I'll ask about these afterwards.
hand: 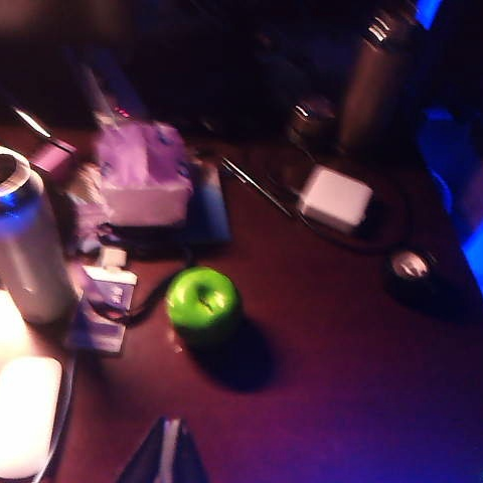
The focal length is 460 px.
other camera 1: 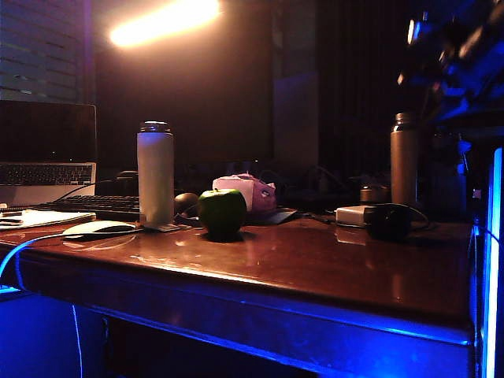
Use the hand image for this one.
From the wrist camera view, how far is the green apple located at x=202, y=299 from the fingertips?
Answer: About 0.378 m.
